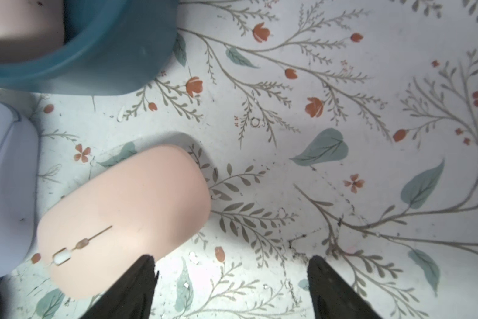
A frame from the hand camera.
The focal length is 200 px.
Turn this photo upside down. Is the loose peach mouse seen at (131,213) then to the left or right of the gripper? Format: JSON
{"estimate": "right"}
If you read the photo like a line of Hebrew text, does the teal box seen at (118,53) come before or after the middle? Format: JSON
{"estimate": "after"}
